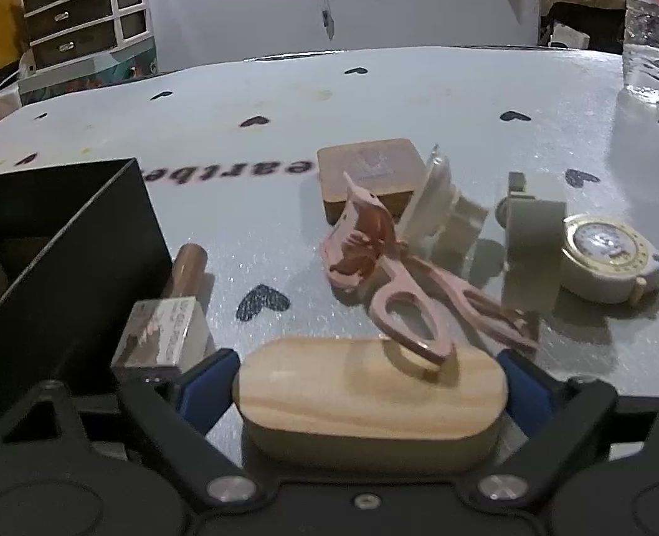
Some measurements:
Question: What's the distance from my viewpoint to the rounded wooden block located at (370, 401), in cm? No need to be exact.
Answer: 12cm

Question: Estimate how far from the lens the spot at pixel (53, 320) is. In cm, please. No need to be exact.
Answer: 15cm

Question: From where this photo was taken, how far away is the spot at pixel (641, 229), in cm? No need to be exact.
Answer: 22cm

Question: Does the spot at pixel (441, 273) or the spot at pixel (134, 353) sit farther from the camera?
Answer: the spot at pixel (441, 273)

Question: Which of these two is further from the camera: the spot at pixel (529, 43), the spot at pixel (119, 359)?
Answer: the spot at pixel (529, 43)

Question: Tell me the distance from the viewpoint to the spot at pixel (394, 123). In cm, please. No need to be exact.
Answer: 37cm

